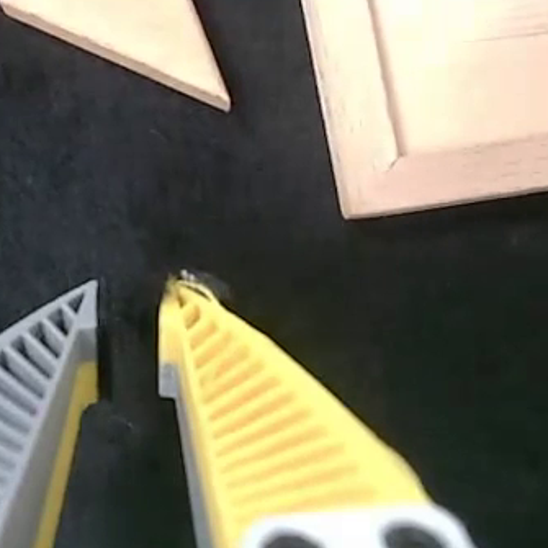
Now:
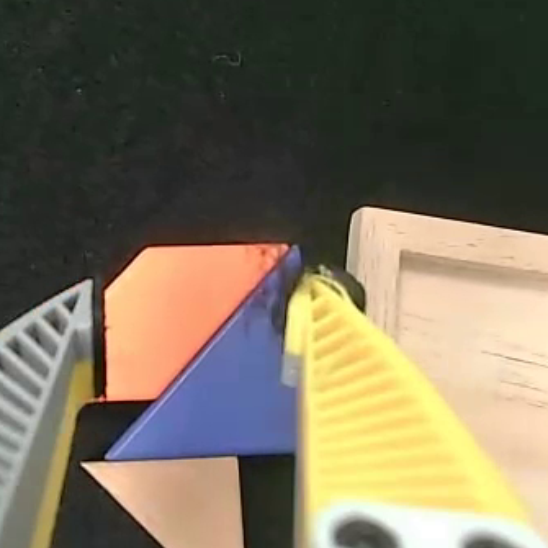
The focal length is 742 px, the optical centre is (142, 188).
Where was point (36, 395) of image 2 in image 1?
on the gripper
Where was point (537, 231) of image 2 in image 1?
out of view
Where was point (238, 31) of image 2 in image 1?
out of view
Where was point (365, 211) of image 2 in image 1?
out of view
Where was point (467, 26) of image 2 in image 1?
out of view
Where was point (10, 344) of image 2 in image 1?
on the gripper
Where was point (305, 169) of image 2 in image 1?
out of view
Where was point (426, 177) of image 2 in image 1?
out of view
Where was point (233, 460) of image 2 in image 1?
out of view
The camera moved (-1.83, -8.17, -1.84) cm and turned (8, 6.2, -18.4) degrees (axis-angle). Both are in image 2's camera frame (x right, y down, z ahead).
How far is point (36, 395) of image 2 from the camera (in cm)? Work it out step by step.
In image 1: it moves with the camera, so can't triangulate
Depth by eye ~ 10.3 cm
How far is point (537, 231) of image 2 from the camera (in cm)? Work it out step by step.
In image 1: out of view, so can't triangulate
Depth by eye ~ 18.4 cm
